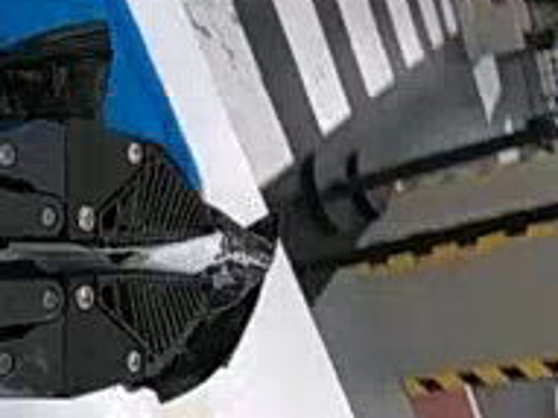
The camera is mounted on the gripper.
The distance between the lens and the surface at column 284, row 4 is 2.531 meters.
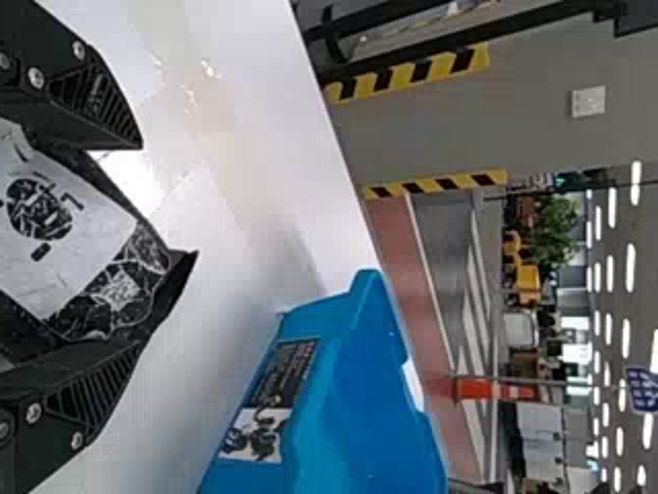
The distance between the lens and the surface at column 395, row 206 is 3.422 meters.
